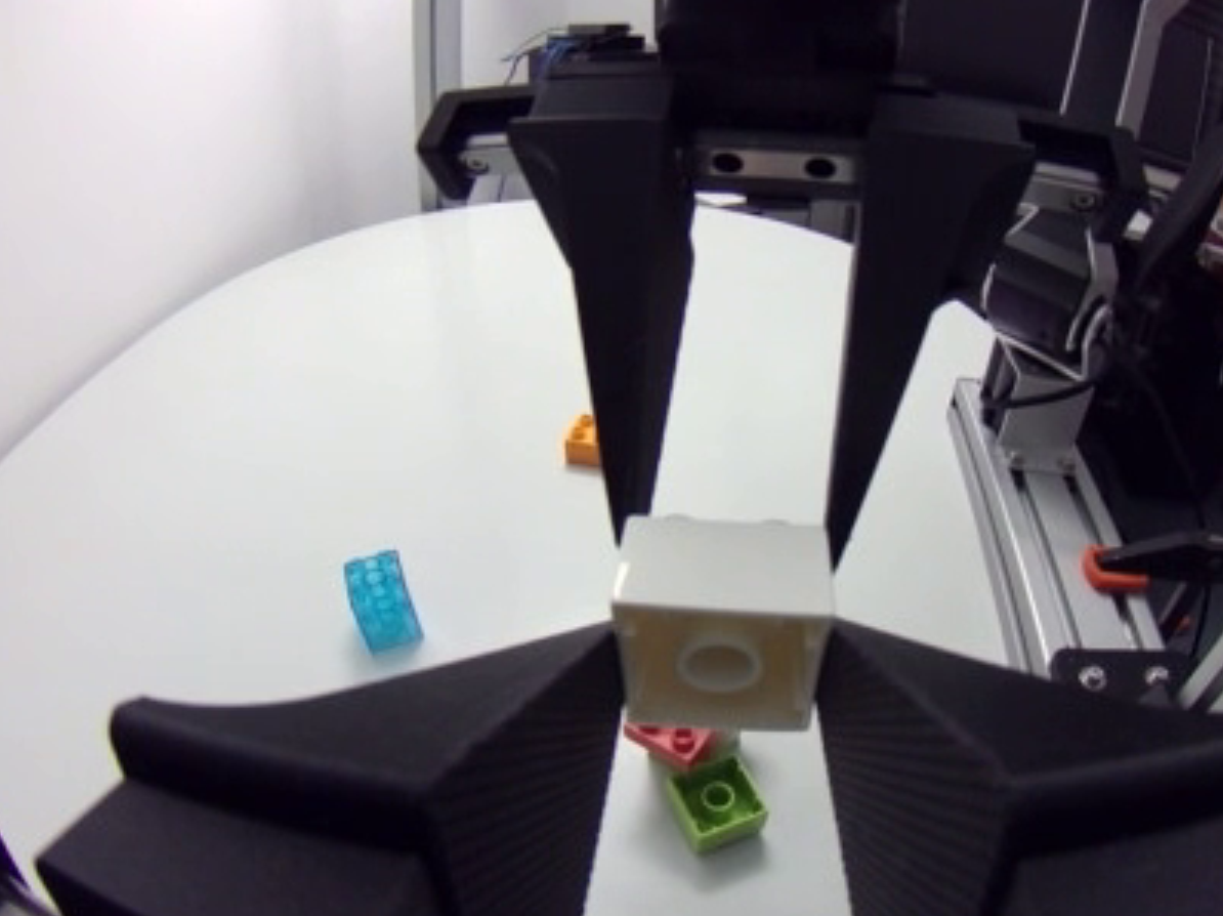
[request] Which way must the white duplo block seen at (723,631) move to reach the blue brick seen at (382,597), left or right?
[reply] left
[request] Quick check: is the white duplo block seen at (723,631) too wide for fingers that open to 1 cm?
[reply] yes
[request] does moving the blue brick seen at (382,597) to the white duplo block seen at (723,631) mean bringing it closer to the camera or farther from the camera?
[reply] closer
